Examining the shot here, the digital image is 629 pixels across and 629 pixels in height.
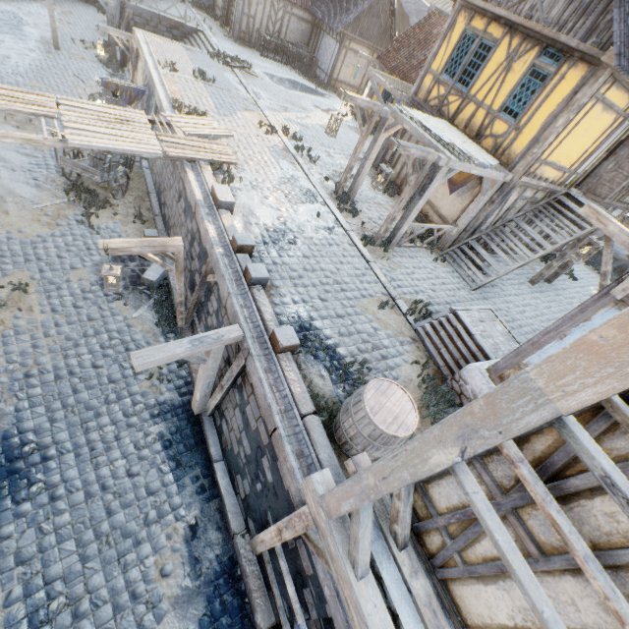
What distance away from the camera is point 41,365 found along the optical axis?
7.31 meters

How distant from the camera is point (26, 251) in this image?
902cm

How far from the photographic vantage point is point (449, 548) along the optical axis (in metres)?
3.27

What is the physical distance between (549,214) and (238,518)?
523 inches

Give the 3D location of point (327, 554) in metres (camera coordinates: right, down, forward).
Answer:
(0.15, 2.70, 3.53)

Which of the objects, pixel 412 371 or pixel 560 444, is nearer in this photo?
pixel 560 444

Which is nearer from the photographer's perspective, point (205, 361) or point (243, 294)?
point (205, 361)

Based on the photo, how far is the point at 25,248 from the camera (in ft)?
29.8

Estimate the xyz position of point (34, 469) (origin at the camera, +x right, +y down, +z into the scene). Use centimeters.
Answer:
(-543, 301, 611)

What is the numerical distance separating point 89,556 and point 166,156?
9.09m

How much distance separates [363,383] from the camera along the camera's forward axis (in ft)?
20.1

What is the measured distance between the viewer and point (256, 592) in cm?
554

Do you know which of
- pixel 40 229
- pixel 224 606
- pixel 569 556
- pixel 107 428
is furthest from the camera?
pixel 40 229

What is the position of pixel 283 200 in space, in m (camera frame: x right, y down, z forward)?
(-0.95, -3.51, 9.64)

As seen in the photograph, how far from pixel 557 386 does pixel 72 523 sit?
783 centimetres

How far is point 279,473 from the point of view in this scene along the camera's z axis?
536 centimetres

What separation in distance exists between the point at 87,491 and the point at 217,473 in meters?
2.42

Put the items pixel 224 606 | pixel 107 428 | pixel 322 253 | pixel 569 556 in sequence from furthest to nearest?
pixel 322 253
pixel 107 428
pixel 224 606
pixel 569 556

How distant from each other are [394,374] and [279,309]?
2.81 metres

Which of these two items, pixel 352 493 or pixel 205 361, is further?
pixel 205 361

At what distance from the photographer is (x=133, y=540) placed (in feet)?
19.2

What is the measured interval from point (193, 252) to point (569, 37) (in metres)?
11.3

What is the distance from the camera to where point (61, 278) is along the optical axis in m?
8.88
